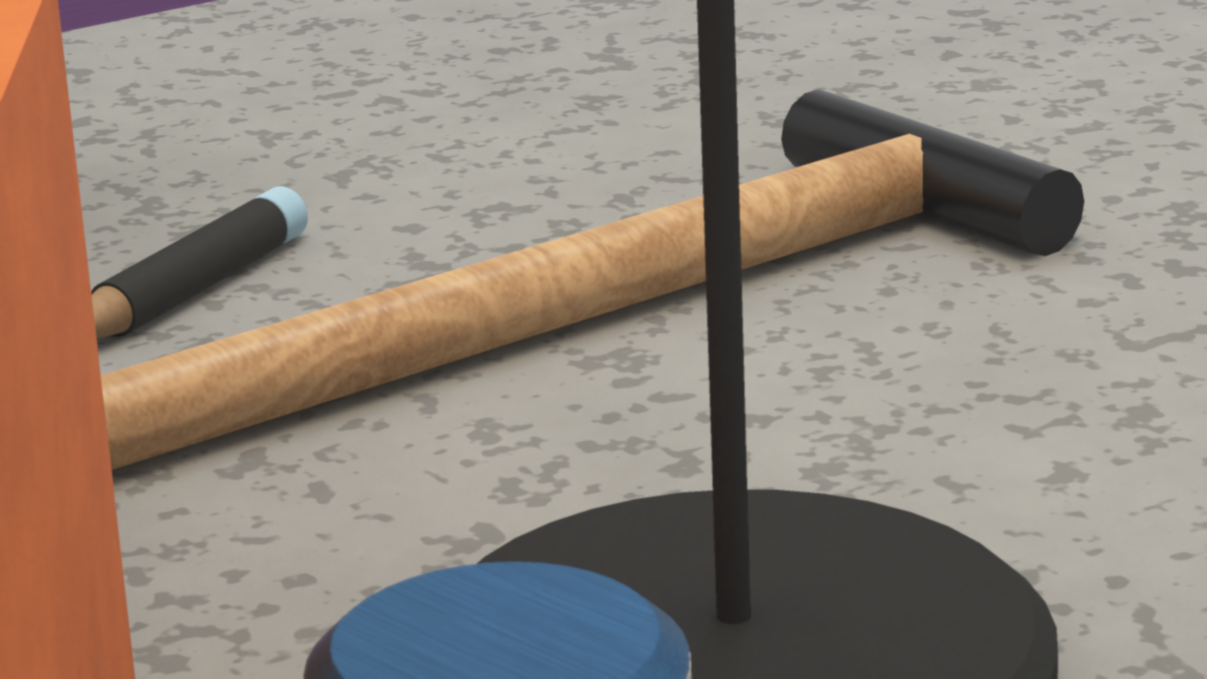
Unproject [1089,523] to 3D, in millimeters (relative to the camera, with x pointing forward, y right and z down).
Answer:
(744, 119, 45)

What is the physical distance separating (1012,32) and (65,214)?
590mm

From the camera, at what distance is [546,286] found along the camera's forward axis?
856mm

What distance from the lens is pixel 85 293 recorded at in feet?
2.065

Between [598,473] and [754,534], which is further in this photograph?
[598,473]

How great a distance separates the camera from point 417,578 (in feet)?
1.419

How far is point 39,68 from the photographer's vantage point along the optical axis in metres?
0.582

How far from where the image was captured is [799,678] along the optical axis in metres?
0.640

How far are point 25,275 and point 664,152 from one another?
1.604ft

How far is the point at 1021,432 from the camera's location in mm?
796

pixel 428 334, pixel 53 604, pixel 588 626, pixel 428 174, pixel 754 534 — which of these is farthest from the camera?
pixel 428 174

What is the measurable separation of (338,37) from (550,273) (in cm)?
32.9

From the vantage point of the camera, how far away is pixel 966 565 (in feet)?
2.250

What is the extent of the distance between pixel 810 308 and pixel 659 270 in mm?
45

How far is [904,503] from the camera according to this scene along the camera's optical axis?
759 millimetres

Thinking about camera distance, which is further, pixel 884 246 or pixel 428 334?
pixel 884 246

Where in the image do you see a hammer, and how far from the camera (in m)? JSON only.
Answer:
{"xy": [595, 274], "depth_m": 0.866}

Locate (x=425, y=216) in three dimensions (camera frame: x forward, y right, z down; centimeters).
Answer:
(97.0, -5.7, -3.9)
